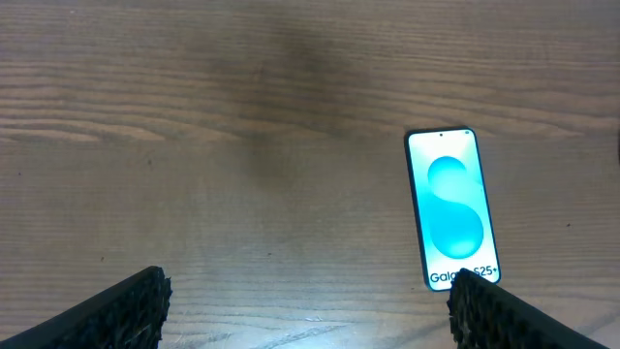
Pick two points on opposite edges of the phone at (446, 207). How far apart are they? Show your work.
Physical size ≈ 7.6 cm
Edge pixels: (414, 212), (487, 202)
Apparent size = √((487 − 414)² + (212 − 202)²) = 74 px
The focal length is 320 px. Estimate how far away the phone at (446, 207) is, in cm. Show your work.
Distance from the camera = focal length × physical size ÷ apparent size = 320 × 7.6 ÷ 74 = 32.9 cm
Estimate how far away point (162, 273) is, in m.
0.094
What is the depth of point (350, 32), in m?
0.341
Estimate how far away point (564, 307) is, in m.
0.315
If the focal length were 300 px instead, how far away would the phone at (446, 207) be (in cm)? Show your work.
Distance from the camera = focal length × physical size ÷ apparent size = 300 × 7.6 ÷ 74 = 30.8 cm
